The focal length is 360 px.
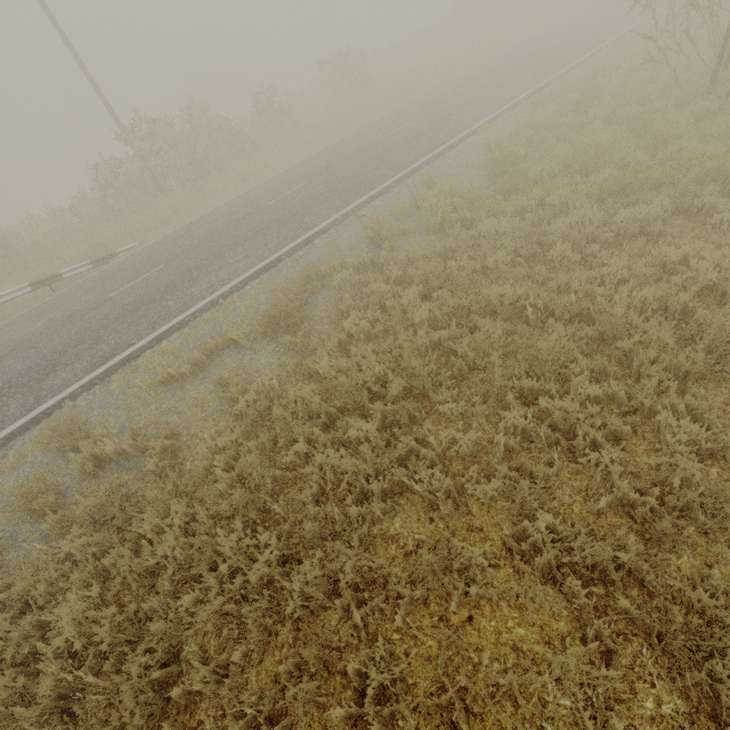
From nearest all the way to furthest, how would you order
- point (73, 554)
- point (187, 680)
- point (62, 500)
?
point (187, 680) < point (73, 554) < point (62, 500)

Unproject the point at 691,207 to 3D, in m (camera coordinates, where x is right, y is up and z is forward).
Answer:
(5.86, 2.83, 6.55)

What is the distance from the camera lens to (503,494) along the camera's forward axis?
13.5 feet

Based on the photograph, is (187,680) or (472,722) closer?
(472,722)

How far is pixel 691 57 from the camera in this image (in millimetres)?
11492

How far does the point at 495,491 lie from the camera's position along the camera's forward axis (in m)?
4.04

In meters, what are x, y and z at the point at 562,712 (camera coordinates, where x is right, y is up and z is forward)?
(1.53, -2.69, 2.83)

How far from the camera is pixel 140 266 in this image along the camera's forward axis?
1188 cm

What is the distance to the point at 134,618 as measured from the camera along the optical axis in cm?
402

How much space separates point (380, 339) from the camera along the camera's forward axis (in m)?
6.17

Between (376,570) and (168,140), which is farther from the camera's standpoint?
(168,140)

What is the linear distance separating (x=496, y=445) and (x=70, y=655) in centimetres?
535

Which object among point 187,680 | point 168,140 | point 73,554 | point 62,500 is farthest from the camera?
point 168,140

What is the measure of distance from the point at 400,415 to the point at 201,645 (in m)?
3.39

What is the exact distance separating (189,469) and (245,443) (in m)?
1.02

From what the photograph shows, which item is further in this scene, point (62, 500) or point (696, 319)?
point (62, 500)

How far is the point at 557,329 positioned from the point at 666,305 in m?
1.66

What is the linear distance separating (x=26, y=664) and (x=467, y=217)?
10056mm

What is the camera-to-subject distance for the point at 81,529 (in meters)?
4.82

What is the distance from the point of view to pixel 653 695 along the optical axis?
8.76 feet
